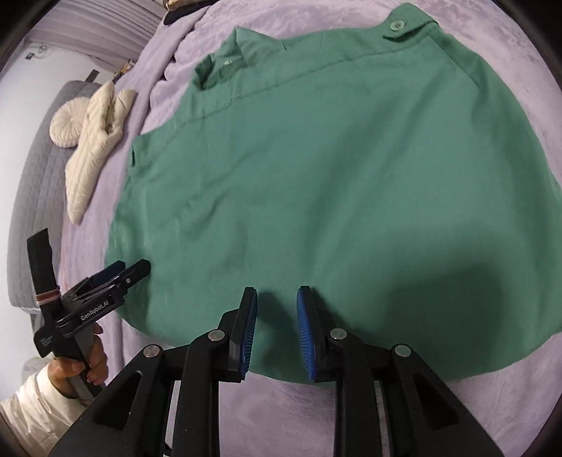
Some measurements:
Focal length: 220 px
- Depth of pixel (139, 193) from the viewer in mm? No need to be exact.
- 272 millimetres
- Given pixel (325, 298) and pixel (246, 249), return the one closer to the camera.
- pixel (325, 298)
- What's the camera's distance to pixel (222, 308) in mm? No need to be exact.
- 158 millimetres
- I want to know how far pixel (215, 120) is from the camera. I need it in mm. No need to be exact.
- 203 millimetres
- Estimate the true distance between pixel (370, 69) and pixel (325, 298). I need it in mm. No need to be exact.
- 182 millimetres
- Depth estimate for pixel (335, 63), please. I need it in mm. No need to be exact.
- 141 millimetres
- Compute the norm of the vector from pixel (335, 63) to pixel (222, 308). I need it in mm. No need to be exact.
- 232 millimetres
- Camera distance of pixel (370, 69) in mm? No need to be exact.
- 124 millimetres
